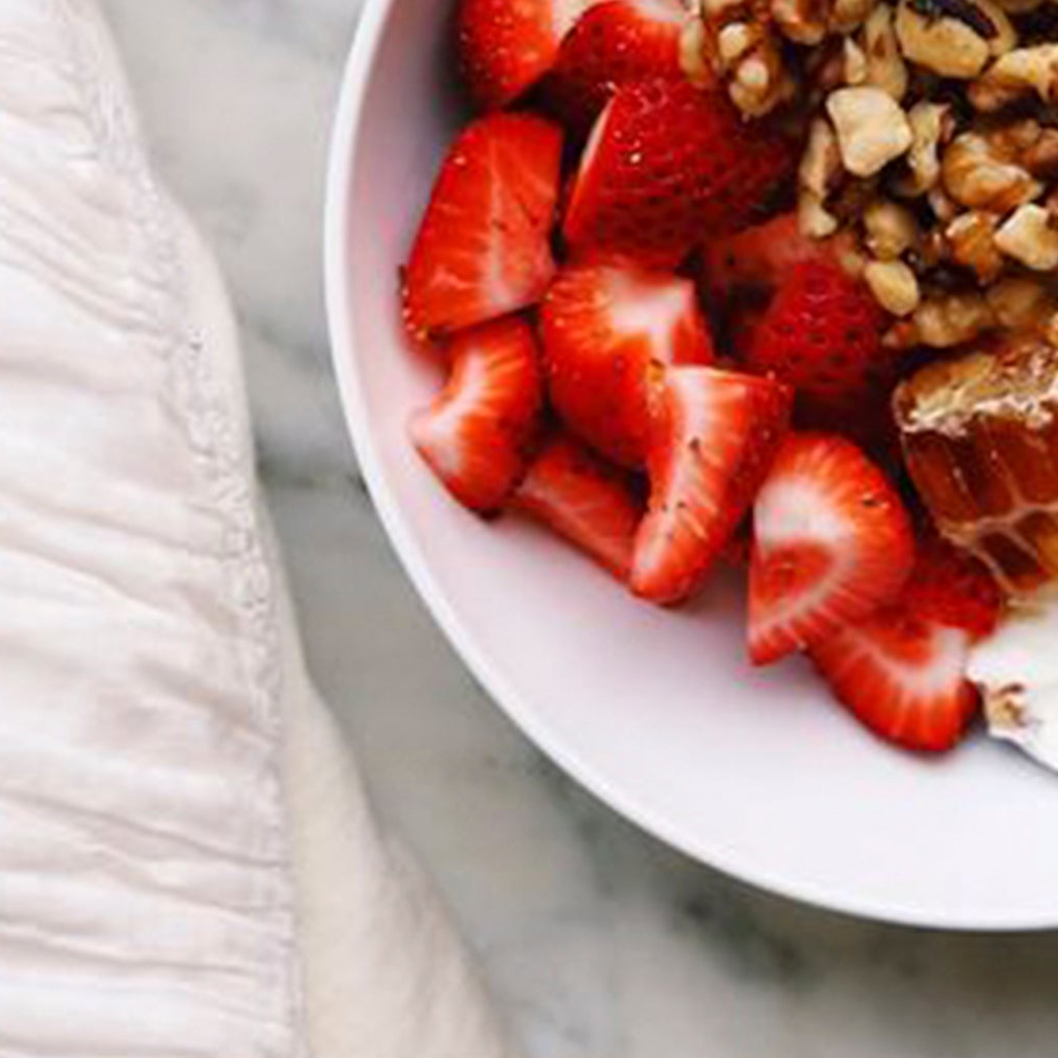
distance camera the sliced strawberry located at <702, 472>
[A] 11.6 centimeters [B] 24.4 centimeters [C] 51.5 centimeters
C

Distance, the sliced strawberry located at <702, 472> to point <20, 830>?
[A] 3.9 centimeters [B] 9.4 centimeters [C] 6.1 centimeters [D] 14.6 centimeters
B

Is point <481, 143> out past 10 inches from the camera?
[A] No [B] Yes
B

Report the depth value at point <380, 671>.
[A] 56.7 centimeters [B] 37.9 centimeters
A

